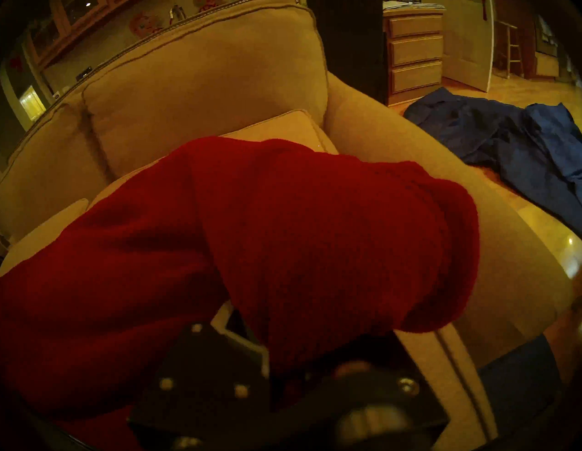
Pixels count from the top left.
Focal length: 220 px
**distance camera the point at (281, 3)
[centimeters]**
44.2 centimeters, roughly.

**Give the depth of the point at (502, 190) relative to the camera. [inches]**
About 37.7 inches.

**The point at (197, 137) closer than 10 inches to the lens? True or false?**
false

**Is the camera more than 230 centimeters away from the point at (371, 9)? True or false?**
false

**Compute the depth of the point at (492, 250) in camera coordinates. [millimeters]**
About 199 millimeters.

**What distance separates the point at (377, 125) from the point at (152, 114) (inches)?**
approx 19.8 inches

